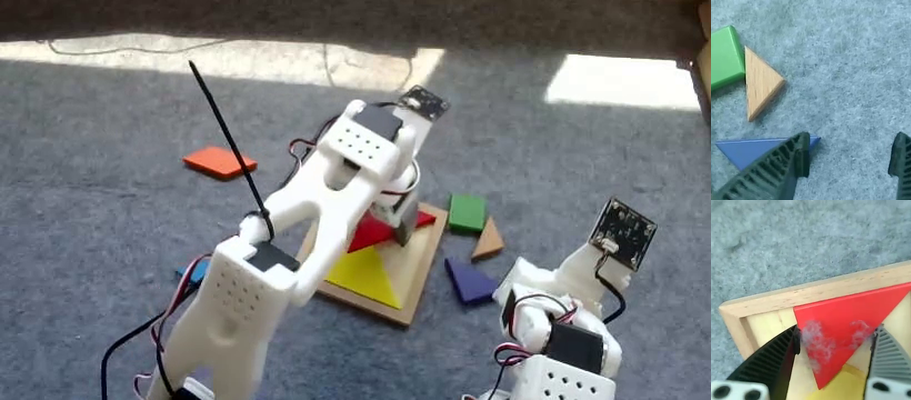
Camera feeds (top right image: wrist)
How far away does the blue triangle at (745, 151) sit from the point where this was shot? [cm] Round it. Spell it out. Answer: seventeen centimetres
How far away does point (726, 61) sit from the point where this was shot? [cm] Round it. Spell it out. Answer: eighteen centimetres
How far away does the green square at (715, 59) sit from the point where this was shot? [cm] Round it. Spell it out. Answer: eighteen centimetres
